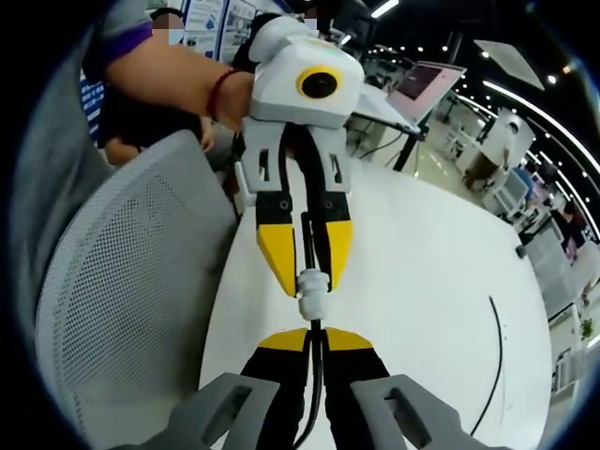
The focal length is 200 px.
As far as I can tell, the gland near column 311, row 286 is 0.115 m from the camera.
The spot at pixel column 357, row 348 and the spot at pixel column 202, row 312 differ in depth, and the closer of them is the spot at pixel column 357, row 348.
As the crow flies, the spot at pixel column 390, row 187 to the gland near column 311, row 286 is 0.431 m.
Between the spot at pixel column 455, row 277 and the spot at pixel column 327, row 91, the object deeper in the scene is the spot at pixel column 455, row 277.
In camera coordinates, the spot at pixel column 363, row 207 has a depth of 0.386 m.
